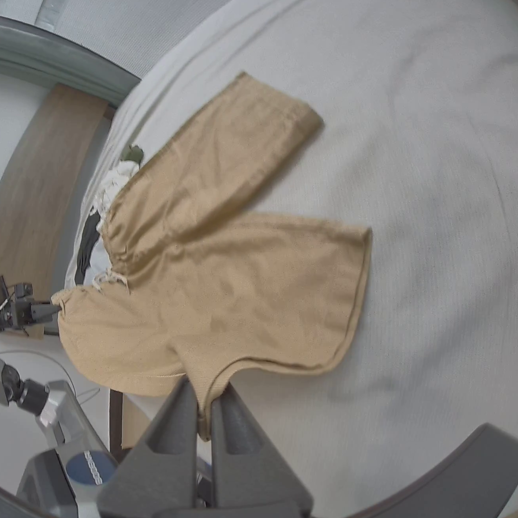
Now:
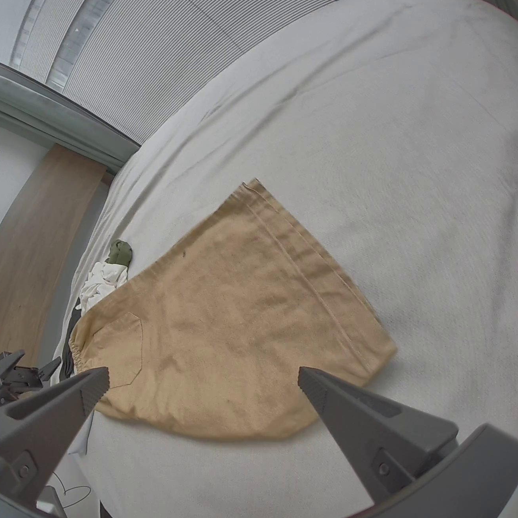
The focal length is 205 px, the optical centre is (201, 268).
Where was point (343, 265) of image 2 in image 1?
[297, 99]
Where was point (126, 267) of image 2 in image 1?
[138, 163]
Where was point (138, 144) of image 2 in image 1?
[138, 77]
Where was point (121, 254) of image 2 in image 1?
[134, 153]
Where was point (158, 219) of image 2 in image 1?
[166, 120]
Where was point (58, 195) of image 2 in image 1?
[64, 129]
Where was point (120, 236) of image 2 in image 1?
[131, 144]
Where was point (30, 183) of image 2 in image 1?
[35, 120]
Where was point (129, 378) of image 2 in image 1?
[146, 222]
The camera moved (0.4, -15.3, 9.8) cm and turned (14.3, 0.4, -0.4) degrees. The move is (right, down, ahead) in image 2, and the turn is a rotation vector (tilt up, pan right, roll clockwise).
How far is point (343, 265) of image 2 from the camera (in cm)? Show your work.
Same point in image 1: (297, 99)
Lens distortion: too large to triangulate
Depth ≈ 14.6 cm
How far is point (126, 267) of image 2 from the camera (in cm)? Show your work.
Same point in image 1: (138, 163)
Lens distortion: too large to triangulate
Depth ≈ 48.4 cm
